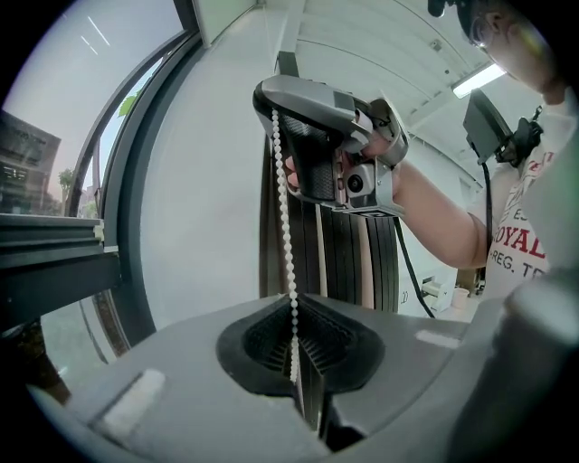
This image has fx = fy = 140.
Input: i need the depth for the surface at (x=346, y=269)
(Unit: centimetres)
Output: 40.9
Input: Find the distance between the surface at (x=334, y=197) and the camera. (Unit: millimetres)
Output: 151
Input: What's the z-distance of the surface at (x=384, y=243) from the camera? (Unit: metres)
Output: 0.427
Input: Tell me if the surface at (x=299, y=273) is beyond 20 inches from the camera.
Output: No.
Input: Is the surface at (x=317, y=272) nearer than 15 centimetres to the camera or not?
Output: No.
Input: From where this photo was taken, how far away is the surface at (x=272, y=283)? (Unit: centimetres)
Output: 28.9
